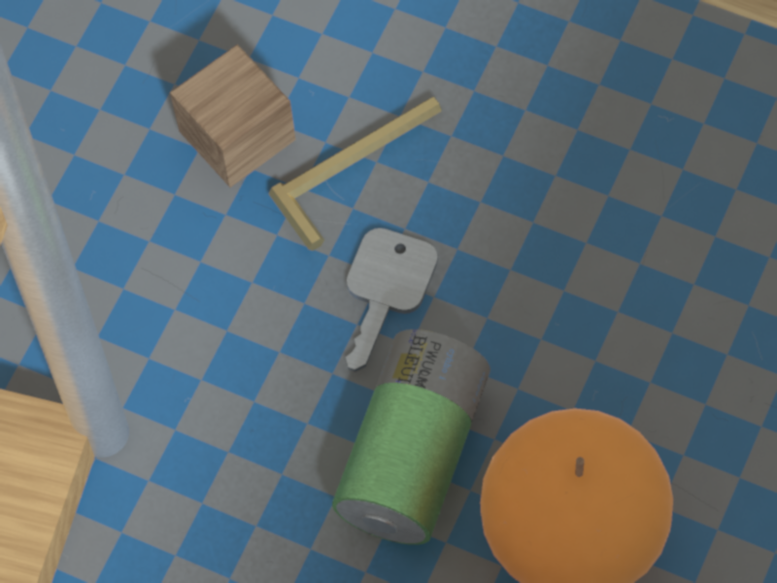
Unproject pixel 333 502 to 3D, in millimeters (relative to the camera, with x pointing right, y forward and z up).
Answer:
(-17, 817, -67)

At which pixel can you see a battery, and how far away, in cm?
(412, 436), 81.2 cm

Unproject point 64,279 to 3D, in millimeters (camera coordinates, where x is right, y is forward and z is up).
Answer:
(-92, 732, 3)

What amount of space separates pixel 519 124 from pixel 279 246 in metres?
0.094

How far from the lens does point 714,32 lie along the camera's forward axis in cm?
90.8

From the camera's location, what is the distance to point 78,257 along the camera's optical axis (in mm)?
880

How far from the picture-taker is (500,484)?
2.594 ft

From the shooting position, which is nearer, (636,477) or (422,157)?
(636,477)

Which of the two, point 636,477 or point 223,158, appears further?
point 223,158

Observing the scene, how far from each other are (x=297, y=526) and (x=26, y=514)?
0.285 ft

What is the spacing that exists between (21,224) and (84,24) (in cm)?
23.8

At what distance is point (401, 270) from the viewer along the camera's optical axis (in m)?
0.870

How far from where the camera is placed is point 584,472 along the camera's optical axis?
781 mm

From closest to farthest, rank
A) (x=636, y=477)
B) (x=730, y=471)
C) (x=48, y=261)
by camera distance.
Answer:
(x=48, y=261) → (x=636, y=477) → (x=730, y=471)

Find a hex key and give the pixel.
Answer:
[338, 164]

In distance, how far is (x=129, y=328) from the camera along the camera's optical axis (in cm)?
86.8

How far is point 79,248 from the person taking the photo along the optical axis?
88.1 centimetres

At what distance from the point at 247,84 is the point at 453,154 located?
0.248 feet

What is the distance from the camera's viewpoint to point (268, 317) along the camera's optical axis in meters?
0.868
